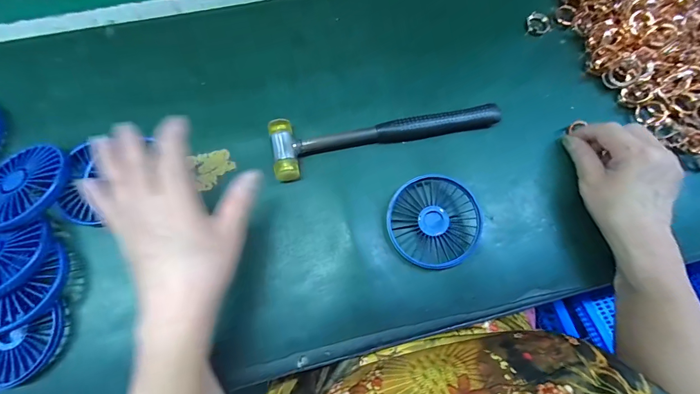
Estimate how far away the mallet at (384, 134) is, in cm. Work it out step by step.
Opposite edges: (270, 138), (500, 121)
True size ≈ 24.3 cm
Size in the image = √((500 - 270)² + (138 - 121)²) = 231 px
Focal length ≈ 330 px
Distance = focal length · true size / size in the image = 330 · 24.3 / 231 = 34.7 cm
